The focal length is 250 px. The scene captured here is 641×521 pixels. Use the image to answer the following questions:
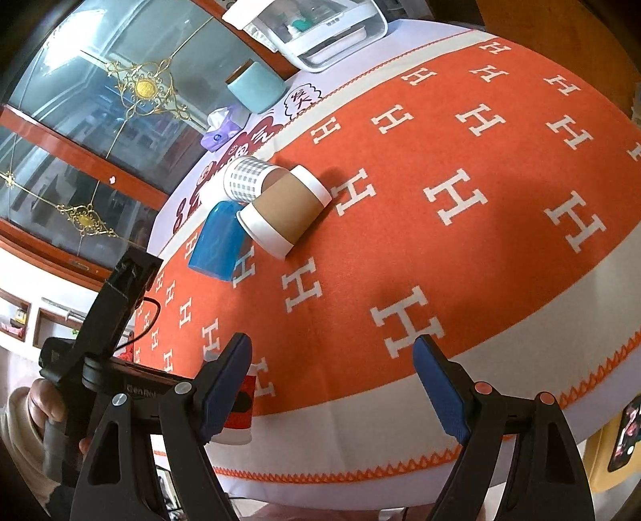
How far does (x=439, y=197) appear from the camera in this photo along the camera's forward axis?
22.1 centimetres

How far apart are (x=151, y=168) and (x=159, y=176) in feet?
0.20

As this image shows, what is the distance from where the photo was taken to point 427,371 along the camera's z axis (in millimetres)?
97

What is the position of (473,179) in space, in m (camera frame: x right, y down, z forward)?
(0.146, -0.097, 0.205)

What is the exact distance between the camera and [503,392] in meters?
0.14

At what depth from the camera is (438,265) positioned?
20.3 cm

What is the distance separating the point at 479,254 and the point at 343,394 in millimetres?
175

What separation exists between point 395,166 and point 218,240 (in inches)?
10.04

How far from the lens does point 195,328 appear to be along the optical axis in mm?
377

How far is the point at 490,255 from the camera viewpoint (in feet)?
0.59

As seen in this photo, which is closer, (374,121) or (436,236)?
(436,236)

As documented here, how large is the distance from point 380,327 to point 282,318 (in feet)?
0.39

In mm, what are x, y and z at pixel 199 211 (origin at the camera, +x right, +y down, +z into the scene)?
(-321, -156, 533)

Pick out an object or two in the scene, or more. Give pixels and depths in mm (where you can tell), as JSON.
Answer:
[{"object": "pale blue canister", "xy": [256, 86], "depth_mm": 503}, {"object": "grey checked cup", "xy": [246, 178], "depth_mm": 304}, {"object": "brown-sleeved cup", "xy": [284, 209], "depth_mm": 251}, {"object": "blue cup", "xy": [218, 242], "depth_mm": 321}, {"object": "white appliance", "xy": [320, 28]}]

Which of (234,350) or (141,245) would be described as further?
(141,245)

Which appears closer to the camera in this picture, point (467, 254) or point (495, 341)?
point (495, 341)

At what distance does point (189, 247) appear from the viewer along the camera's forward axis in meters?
0.50

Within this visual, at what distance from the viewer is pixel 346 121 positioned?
34.2cm
